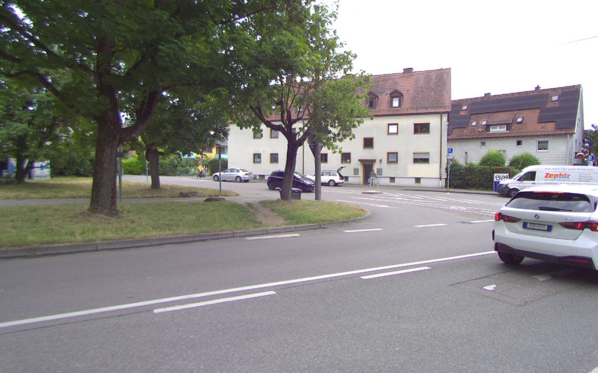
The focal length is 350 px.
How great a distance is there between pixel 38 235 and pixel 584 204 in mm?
9545

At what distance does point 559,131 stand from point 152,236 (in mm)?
44986

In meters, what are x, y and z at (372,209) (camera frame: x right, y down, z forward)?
(3.13, 0.95, 15.02)

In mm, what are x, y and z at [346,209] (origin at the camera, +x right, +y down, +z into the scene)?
(1731, 809, 12745)

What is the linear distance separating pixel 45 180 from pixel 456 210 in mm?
23412

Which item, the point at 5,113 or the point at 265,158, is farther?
the point at 265,158

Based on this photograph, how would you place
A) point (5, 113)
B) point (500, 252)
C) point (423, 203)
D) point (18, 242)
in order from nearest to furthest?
point (500, 252) < point (18, 242) < point (423, 203) < point (5, 113)

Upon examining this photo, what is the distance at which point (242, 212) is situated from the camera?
11306 mm

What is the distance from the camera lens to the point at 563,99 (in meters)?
40.2

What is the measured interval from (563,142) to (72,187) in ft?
151

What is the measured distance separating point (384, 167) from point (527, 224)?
3052 cm

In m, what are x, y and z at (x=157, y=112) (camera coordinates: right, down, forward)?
(-4.58, -2.31, 11.19)

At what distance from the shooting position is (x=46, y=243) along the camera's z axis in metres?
6.62

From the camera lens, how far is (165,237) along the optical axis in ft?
25.9

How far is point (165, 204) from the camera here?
12124 mm

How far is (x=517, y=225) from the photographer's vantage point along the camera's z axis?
5.64 m

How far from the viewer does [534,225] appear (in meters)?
5.45

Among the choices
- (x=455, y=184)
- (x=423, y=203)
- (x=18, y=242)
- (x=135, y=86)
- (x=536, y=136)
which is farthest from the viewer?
(x=536, y=136)

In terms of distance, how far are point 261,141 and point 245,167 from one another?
3.56 m

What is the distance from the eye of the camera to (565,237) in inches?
198

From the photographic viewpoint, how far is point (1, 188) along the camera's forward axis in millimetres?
17181

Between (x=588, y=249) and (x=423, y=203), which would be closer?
(x=588, y=249)
